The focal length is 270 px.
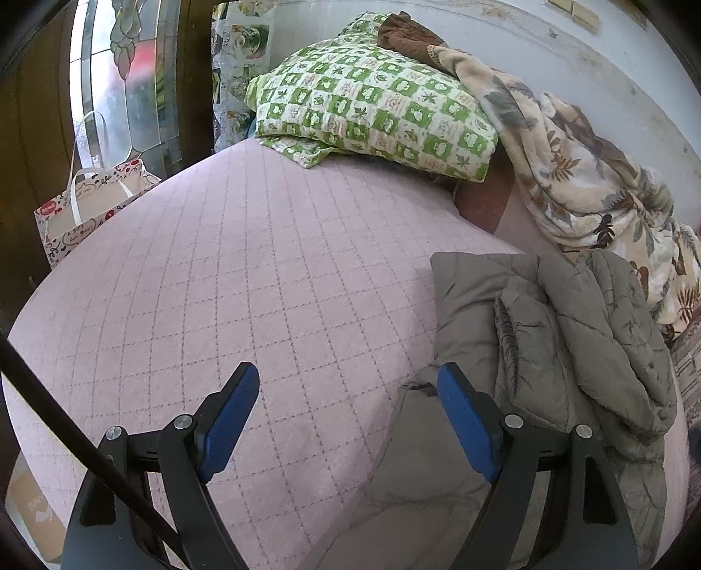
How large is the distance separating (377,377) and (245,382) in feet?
0.51

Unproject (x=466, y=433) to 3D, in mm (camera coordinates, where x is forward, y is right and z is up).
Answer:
(78, 40, -49)

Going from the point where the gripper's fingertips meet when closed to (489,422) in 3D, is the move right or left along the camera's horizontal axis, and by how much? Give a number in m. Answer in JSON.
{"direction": "right", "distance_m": 0.045}

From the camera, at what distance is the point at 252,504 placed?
140 millimetres

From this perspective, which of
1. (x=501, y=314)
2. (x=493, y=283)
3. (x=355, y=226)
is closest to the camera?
(x=501, y=314)

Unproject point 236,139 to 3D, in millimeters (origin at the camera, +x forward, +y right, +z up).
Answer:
(715, -363, 495)

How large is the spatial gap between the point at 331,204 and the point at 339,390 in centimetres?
29.4

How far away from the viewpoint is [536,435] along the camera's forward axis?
0.06 meters

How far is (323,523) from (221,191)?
47.0 centimetres

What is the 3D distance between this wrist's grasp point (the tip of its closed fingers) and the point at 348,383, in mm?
103

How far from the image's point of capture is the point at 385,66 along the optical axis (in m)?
0.37

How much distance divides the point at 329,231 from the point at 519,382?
0.30m

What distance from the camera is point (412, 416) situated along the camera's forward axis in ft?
0.58

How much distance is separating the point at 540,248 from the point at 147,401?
670 mm

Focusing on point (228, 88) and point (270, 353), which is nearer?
point (270, 353)

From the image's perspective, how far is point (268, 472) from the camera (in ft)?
0.53

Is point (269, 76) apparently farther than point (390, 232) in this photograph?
Yes

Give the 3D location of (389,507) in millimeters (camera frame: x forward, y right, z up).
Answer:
(129, 25, -135)

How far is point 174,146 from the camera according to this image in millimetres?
658

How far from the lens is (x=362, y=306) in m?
0.29

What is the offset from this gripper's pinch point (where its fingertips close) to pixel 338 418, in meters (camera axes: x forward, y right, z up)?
(0.071, -0.008, -0.067)

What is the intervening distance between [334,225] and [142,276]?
0.27m

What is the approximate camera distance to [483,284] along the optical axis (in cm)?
25.6

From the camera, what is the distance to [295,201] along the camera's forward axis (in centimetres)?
40.2

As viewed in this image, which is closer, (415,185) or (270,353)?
(270,353)

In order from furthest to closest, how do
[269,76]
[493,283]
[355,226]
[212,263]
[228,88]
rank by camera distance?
[228,88] → [269,76] → [355,226] → [212,263] → [493,283]

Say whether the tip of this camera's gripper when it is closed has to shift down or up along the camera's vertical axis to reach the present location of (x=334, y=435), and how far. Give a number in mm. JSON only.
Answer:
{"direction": "down", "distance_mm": 77}
